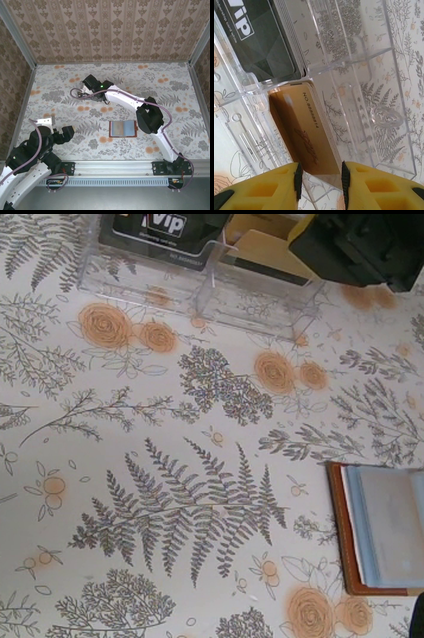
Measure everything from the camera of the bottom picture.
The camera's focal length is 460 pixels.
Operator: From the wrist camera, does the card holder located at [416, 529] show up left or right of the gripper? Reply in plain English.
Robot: In this image, the card holder located at [416, 529] sits on the gripper's right.
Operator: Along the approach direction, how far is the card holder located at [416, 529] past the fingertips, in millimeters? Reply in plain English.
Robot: The remaining forward travel before the fingers are even with the card holder located at [416, 529] is 234 millimeters.
